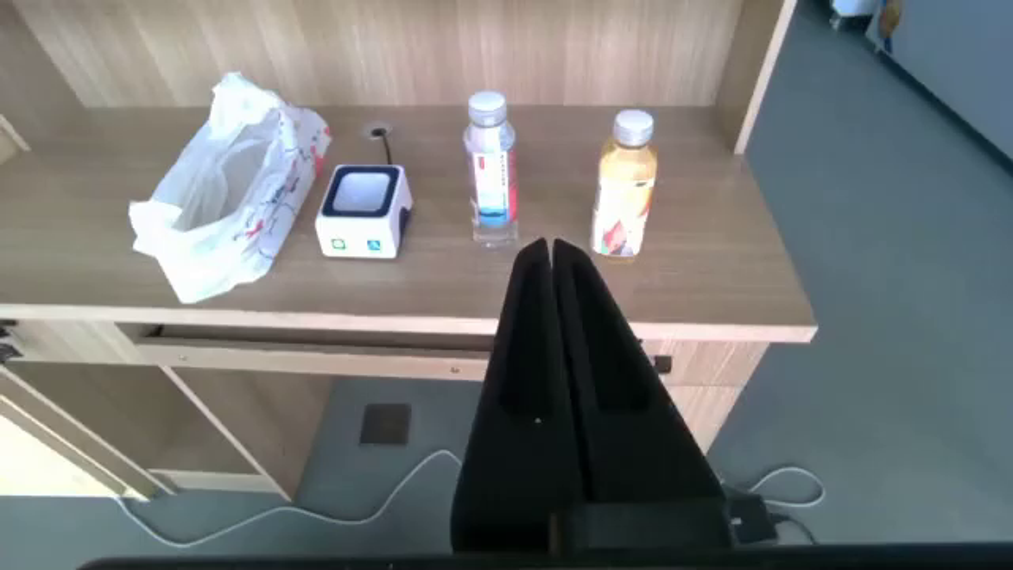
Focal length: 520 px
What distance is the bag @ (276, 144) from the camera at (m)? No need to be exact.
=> ~0.70 metres.
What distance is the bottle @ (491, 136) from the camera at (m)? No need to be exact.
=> ~0.54 metres.
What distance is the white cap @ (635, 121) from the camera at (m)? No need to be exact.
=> ~0.51 metres.
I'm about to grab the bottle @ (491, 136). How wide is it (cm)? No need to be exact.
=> ~5 centimetres.
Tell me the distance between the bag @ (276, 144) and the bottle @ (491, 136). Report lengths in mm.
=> ~337 millimetres.
